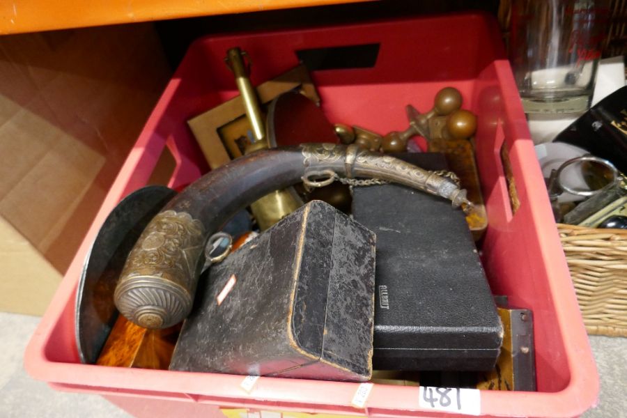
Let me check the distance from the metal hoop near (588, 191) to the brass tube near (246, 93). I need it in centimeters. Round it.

43

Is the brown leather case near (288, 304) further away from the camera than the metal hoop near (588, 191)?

no

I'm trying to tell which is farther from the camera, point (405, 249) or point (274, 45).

point (274, 45)

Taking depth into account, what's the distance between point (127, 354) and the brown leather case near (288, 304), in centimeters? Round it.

21

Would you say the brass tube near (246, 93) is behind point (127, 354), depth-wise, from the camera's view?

yes

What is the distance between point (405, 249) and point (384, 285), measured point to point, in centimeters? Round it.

5

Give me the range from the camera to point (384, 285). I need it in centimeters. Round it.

54

